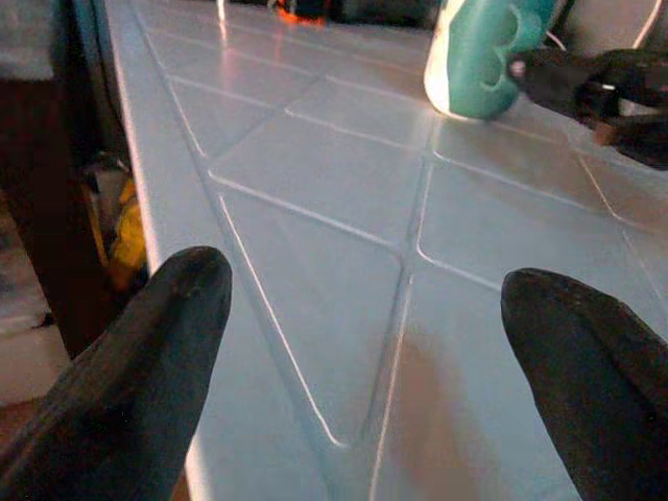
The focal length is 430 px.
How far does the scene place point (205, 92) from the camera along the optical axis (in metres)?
0.301

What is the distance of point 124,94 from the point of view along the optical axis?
11.03 inches

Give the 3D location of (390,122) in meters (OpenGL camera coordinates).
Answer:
(0.037, 0.090, -0.304)

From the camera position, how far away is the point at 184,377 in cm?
7.3

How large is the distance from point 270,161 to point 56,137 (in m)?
0.249

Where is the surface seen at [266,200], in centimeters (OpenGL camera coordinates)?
(-3.3, 2.2, -19.4)

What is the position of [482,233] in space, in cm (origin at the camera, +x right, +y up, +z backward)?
(6.8, 0.7, -20.0)

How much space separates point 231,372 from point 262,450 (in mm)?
24

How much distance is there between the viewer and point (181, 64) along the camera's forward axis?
1.149ft

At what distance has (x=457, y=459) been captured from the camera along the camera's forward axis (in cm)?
10.8

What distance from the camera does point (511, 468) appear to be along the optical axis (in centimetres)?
10.8

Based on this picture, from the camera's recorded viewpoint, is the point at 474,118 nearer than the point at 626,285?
No

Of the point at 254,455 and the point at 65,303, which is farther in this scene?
the point at 65,303

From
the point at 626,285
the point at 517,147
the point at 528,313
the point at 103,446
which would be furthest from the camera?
the point at 517,147

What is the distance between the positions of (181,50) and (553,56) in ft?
1.020

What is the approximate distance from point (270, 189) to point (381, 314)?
90mm

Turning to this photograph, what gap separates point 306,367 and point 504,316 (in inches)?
2.24

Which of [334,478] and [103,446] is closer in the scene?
[103,446]

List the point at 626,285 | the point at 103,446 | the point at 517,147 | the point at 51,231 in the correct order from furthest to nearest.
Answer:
the point at 51,231
the point at 517,147
the point at 626,285
the point at 103,446

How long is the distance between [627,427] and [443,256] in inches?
4.72

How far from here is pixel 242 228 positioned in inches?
6.88

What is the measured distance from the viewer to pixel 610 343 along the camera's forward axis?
0.222 feet

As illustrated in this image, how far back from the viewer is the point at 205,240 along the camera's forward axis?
0.164 meters
